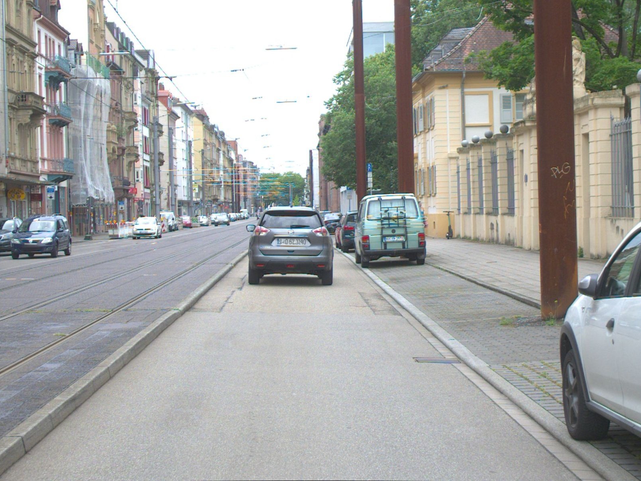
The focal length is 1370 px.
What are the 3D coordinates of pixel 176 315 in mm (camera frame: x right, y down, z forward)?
(-1937, 1002, 18497)

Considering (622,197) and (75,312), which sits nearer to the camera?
(75,312)

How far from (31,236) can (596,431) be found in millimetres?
44913

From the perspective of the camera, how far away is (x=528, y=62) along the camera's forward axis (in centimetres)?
4521

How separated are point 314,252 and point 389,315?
285 inches

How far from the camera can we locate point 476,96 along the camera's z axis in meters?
63.6

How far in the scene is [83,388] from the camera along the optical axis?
11.0 m

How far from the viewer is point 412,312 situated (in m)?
22.0

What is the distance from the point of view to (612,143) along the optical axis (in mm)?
32867

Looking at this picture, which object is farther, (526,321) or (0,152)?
(0,152)

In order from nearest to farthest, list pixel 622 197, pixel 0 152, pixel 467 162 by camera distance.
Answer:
pixel 622 197 → pixel 467 162 → pixel 0 152

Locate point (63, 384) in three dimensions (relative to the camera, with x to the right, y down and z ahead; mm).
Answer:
(-2137, 1186, 11382)

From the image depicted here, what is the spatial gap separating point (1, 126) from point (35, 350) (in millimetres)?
62685

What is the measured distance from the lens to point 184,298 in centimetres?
2258

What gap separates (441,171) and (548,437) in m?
59.2

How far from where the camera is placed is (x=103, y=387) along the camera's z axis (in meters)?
11.5

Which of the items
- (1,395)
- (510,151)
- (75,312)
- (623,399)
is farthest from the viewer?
(510,151)

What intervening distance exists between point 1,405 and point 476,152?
5052cm

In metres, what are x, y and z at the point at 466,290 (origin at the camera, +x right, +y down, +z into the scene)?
(2.76, 0.93, 26.10)

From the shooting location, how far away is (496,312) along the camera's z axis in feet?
67.9

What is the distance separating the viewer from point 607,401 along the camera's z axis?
8600mm

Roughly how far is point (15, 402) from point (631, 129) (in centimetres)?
2425

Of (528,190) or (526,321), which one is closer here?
(526,321)
